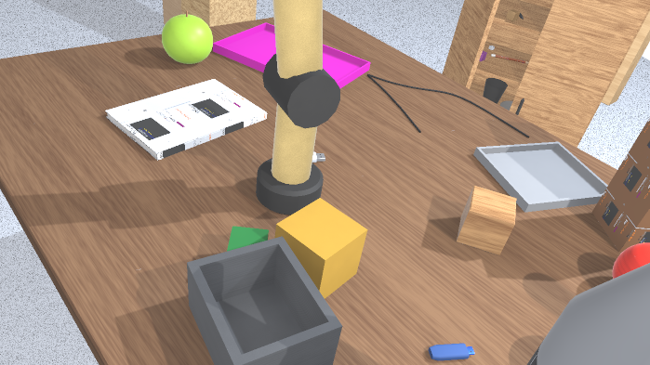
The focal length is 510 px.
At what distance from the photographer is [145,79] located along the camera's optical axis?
31.18 inches

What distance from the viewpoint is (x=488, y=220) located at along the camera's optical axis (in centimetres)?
55.9

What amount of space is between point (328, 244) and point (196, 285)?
122mm

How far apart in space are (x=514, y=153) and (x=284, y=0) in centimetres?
45.9

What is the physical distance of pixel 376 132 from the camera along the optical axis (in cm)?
76.1

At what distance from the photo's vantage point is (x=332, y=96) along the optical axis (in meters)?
0.513

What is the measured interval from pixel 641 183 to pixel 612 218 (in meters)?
0.062

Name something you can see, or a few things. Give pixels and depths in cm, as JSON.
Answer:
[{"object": "cube", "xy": [487, 220], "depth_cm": 55.9}, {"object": "tray", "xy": [541, 175], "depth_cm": 72.2}]

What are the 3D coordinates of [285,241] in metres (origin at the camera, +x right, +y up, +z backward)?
(-0.037, -0.055, -0.480)

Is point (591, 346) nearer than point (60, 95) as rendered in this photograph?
Yes

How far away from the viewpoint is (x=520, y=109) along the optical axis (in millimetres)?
1771

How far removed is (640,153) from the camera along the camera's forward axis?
1.955ft

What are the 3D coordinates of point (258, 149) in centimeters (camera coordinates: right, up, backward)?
(-8.8, 4.4, -68.4)

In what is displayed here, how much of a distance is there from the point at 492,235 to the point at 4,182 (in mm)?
542

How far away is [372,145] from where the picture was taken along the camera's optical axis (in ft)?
2.397

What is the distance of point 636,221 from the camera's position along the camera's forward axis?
0.591 m
